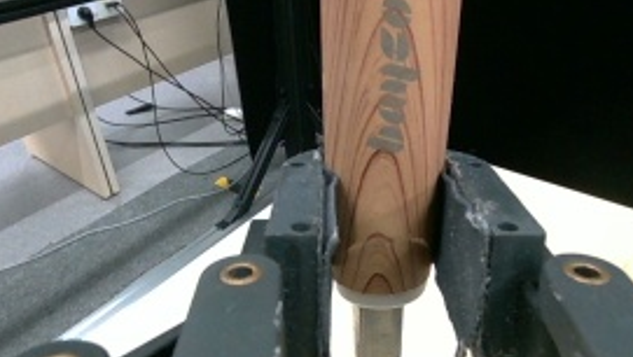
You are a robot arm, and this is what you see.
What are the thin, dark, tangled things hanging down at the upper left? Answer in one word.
Cables
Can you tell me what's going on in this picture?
A dark gripper is holding a wood-grained handle with grey lettering, and a metal piece sticks out of its lower end. A white surface lies beneath it, with a black panel behind. To the left are a grey carpeted floor, a pale desk panel and some loose cables.
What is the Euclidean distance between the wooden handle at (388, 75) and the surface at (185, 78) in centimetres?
~211.3cm
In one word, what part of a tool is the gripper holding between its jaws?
Handle
